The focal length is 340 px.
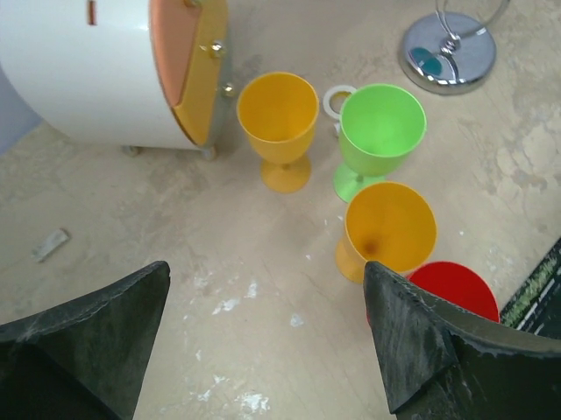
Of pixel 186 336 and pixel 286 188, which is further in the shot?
pixel 286 188

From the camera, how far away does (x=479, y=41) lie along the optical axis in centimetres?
52.5

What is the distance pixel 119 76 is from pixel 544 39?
2.082 feet

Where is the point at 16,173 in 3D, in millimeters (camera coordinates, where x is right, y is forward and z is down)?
(-428, 537, -63)

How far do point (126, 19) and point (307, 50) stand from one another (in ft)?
1.11

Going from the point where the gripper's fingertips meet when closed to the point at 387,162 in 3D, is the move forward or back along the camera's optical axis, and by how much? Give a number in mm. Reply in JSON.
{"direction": "forward", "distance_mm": 186}

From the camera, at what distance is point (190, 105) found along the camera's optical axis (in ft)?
1.22

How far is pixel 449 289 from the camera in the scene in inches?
12.60

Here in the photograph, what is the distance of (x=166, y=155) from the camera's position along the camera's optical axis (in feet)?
1.73

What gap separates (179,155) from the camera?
1.728ft

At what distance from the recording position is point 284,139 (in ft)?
1.45

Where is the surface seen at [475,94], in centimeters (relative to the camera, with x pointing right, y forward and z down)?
(29.5, 52.3, -18.3)

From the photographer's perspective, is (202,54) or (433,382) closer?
(433,382)

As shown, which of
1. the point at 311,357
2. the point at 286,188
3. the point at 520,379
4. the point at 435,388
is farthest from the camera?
the point at 286,188

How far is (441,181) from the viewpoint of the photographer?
486 mm

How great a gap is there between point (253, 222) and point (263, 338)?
0.16 m

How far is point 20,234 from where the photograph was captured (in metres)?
0.51

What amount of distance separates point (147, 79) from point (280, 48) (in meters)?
0.32

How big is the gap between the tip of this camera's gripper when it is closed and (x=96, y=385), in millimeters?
75

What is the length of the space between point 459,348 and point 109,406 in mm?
95

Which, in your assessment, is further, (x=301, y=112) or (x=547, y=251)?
(x=547, y=251)

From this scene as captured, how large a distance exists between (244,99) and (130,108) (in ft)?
0.39

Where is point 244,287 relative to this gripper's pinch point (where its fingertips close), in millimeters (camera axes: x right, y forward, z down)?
(-47, 313, 76)

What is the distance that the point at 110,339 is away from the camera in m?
0.10

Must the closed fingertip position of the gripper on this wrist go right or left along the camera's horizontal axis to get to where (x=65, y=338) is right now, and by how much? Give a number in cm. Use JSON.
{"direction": "left", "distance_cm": 4.2}

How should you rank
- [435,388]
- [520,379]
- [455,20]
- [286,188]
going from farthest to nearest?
[455,20], [286,188], [435,388], [520,379]

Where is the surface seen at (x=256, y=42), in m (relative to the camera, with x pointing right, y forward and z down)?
(-0.049, 0.580, -0.292)
